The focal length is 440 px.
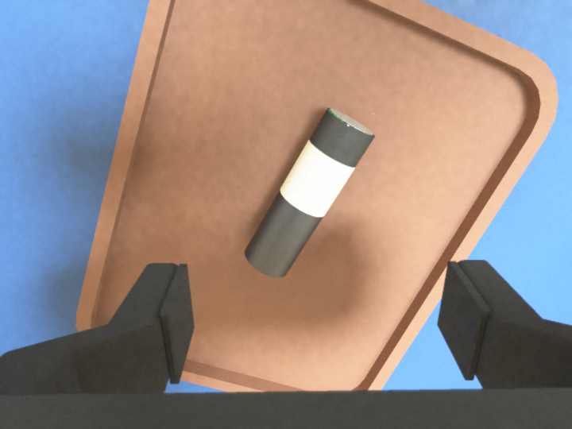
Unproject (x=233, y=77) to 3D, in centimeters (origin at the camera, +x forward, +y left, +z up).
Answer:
(16.6, 2.0, 5.2)

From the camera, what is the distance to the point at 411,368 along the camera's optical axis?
0.783ft

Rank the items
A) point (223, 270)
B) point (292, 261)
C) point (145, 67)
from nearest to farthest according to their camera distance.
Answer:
point (145, 67) < point (292, 261) < point (223, 270)

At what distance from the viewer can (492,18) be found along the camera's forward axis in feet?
0.54

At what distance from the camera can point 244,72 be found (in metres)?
0.17

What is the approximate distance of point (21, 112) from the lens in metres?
0.17

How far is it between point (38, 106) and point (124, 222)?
0.186 ft

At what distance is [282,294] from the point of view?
0.21 metres

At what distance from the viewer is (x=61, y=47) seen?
0.533 ft

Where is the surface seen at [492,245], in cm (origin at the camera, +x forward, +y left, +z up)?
(20.6, -9.8, -1.4)

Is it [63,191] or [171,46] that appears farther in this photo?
[63,191]

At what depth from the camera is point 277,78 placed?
16.7 cm

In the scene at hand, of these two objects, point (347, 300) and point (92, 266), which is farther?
point (347, 300)

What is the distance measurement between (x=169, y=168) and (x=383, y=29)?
9.9 cm

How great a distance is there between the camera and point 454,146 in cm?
18.1

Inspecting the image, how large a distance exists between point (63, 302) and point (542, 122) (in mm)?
226

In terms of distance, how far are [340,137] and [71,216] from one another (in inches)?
4.83
